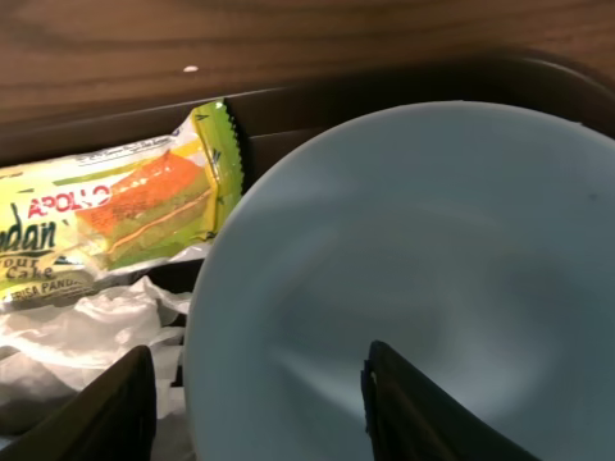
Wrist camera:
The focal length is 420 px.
> distance left right from fingers to the light-blue bowl seen at (449, 234)?
[1] 0.06 m right
[2] 0.06 m left
[1] 0.06 m right
> Shift the hand to face the brown serving tray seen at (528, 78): how much over and up or down?
[1] 0.10 m left; 0.06 m down
[2] 0.10 m right; 0.06 m down
[3] 0.10 m left; 0.06 m up
[4] 0.10 m right; 0.06 m up
[4] 0.10 m right; 0.06 m up
> how far do I still have to push forward to be even with the brown serving tray
[1] 0.06 m
[2] 0.04 m
[3] 0.08 m
[3] 0.08 m
> How far does the TCP still need to travel forward to reach the level of the light-blue bowl seen at (449, 234)?
[1] 0.08 m
[2] 0.04 m
[2] 0.04 m
> In the hand cam, gripper up or down to aim squarely at the light-blue bowl seen at (449, 234)?
[1] down
[2] up
[2] up
